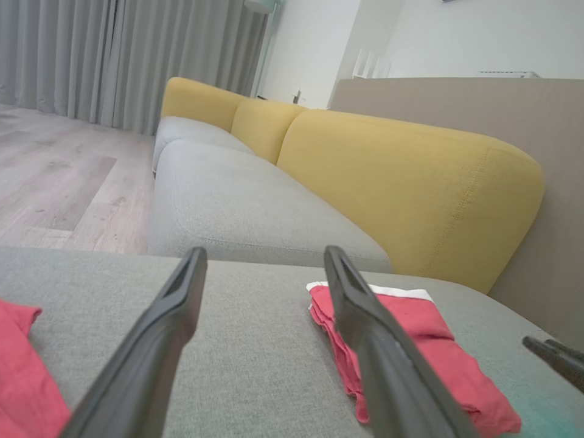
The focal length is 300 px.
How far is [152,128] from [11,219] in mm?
2539

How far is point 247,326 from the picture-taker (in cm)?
27.3

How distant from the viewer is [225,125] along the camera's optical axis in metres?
2.633

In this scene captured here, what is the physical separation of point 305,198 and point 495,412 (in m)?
0.772

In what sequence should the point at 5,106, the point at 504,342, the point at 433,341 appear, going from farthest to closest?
1. the point at 5,106
2. the point at 504,342
3. the point at 433,341

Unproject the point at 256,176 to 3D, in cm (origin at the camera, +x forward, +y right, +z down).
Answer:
(98.3, -11.7, -13.9)

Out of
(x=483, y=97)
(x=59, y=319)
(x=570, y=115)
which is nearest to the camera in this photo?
(x=59, y=319)

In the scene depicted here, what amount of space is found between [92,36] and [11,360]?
360.4 centimetres

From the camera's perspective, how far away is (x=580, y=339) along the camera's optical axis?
0.808m

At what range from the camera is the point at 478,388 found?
0.241 metres

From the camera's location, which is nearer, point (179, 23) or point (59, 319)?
point (59, 319)

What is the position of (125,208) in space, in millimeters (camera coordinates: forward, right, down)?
(1285, -753, -46)

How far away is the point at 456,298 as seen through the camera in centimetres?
53.5

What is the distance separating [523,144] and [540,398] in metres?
0.818

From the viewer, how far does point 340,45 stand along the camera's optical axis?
6.084 ft

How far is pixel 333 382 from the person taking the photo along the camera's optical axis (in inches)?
9.48

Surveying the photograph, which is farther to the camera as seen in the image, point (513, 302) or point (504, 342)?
point (513, 302)

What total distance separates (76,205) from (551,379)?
1497 millimetres

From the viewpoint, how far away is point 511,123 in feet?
3.109

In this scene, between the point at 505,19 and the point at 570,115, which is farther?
the point at 505,19

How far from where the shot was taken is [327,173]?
46.70 inches

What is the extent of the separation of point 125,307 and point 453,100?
1258 mm

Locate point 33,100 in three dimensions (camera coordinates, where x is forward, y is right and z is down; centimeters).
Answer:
(268.6, -254.3, -118.7)
